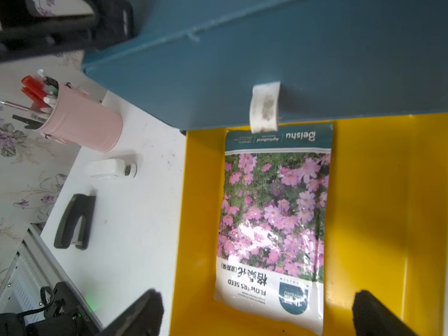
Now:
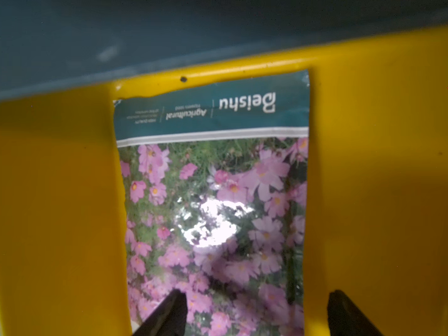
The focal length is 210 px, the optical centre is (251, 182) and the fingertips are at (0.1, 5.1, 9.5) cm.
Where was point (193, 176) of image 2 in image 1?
[269, 170]
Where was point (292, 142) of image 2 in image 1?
[322, 155]
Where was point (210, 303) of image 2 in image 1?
[270, 242]
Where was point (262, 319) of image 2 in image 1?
[300, 250]
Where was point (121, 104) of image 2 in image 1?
[230, 133]
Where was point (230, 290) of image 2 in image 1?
[283, 233]
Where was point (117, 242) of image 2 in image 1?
[215, 209]
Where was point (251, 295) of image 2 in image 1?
[294, 235]
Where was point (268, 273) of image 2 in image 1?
[305, 222]
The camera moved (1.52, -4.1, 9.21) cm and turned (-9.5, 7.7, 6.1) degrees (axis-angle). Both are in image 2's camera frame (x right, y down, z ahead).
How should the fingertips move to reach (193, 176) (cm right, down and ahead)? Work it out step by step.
Match in image 1: (269, 170)
Lens distortion: small
With the camera's turn undone = (269, 170) rotated by (9.5, -7.7, -6.1) degrees = (238, 134)
Parallax in x = 238 - 193 = 45 px
Pixels from centre = 238 - 251 = -13 px
Depth = (focal length · move right - pixels from centre · move ahead) / parallax = (210 · 1.52 - (-13) · 9.21) / 45 = (319.2 - (-119.73)) / 45 = 438.93 / 45 = 9.8 cm
Right of the camera = (x - centre x) · depth / focal length = (193 - 251) · 9.8 / 210 = -2.7 cm
Down from the camera = (y - centre y) · depth / focal length = (176 - 182) · 9.8 / 210 = -0.3 cm
From the fingertips = (right, down, depth) - fingertips = (-2.7, -0.3, 9.8) - (0.1, 5.1, 9.5) = (-2.8, -5.4, 0.3) cm
Between the fingers? no
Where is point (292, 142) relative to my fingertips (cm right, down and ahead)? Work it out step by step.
Match in image 1: (322, 155)
Lens distortion: small
With the camera's turn undone = (322, 155) rotated by (9.5, -7.7, -6.1) degrees = (289, 114)
Parallax in y = 114 - 142 = -28 px
Pixels from centre = 114 - 182 = -68 px
Depth = (focal length · move down - pixels from centre · move ahead) / parallax = (210 · (-4.1) - (-68) · 9.21) / (-28) = (-861 - (-626.28)) / (-28) = -234.72 / (-28) = 8.4 cm
Right of the camera = (x - centre x) · depth / focal length = (292 - 251) · 8.4 / 210 = 1.6 cm
Down from the camera = (y - centre y) · depth / focal length = (142 - 182) · 8.4 / 210 = -1.6 cm
From the fingertips = (right, down, depth) - fingertips = (1.6, -1.6, 8.4) - (0.1, 5.1, 9.5) = (1.5, -6.7, -1.1) cm
Between the fingers? no
